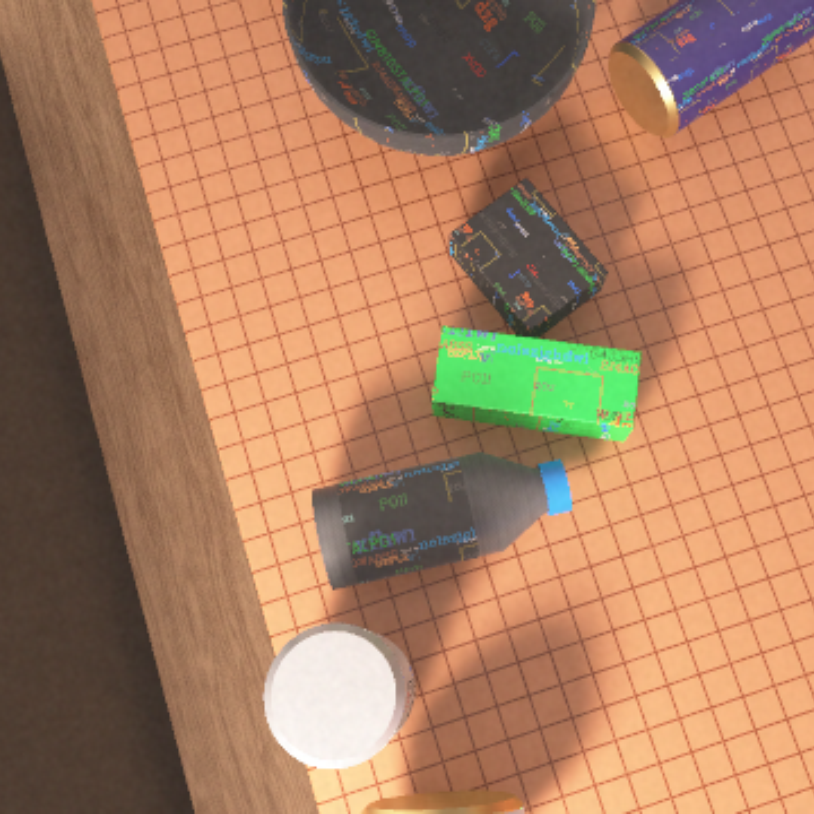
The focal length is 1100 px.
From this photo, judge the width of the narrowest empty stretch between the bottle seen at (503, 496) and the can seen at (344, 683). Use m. approx. 0.02 m
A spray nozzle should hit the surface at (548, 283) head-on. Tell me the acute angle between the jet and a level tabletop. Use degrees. approx. 90 deg
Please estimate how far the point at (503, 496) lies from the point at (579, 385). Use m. approx. 0.08 m
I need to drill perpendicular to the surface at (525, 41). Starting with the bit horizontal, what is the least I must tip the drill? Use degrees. approx. 53 deg
